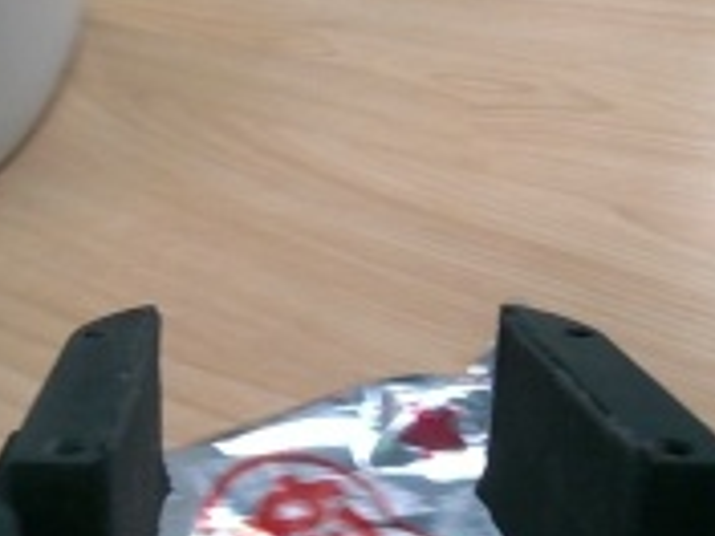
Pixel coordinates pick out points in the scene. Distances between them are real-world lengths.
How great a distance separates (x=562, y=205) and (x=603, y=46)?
0.300ft

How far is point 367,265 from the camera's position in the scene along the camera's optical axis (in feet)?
0.806

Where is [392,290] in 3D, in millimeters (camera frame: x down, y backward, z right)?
(6, -239, 8)

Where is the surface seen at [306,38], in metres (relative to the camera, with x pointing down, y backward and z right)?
(-0.087, -0.342, -0.020)

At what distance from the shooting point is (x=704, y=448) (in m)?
0.077

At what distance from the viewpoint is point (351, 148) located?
0.946ft

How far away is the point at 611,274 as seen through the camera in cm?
24.0

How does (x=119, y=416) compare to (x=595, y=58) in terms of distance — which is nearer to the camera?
(x=119, y=416)

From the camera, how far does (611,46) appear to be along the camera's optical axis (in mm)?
326

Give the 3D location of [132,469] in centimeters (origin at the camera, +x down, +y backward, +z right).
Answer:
(1.9, -7.9, -2.1)

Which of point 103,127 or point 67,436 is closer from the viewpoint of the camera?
point 67,436

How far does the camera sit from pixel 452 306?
233 millimetres

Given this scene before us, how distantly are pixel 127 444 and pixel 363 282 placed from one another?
0.165 m

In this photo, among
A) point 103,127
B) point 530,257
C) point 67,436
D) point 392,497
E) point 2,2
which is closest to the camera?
point 67,436

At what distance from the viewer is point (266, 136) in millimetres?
295

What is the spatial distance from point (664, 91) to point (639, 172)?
4.5 centimetres

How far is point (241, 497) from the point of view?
6.91 inches

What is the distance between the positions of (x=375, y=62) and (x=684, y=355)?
0.523ft

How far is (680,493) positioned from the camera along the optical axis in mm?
75

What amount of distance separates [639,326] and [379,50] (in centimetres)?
15.4

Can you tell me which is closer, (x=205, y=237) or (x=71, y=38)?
(x=205, y=237)

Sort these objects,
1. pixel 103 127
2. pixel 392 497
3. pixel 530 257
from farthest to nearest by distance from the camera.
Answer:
pixel 103 127
pixel 530 257
pixel 392 497

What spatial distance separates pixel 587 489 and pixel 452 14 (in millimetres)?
292
